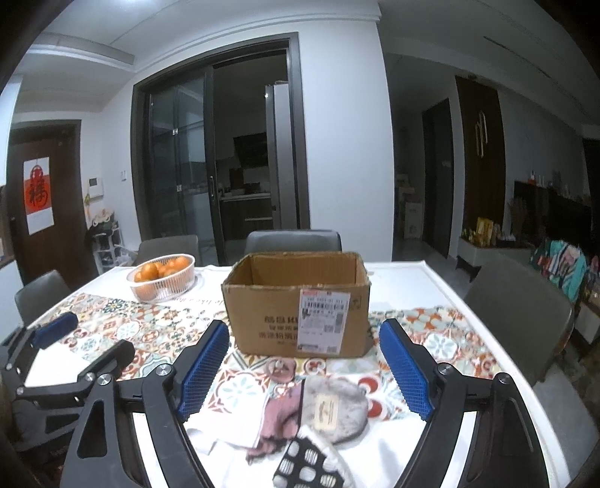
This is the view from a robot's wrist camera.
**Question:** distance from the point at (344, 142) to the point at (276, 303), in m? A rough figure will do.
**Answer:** 1.36

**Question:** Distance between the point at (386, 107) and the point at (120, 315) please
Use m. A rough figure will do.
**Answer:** 1.78

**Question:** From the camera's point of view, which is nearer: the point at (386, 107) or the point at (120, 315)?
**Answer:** point at (120, 315)

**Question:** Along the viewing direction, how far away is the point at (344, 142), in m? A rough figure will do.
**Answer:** 1.37

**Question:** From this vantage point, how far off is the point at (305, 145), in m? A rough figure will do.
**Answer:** 1.42

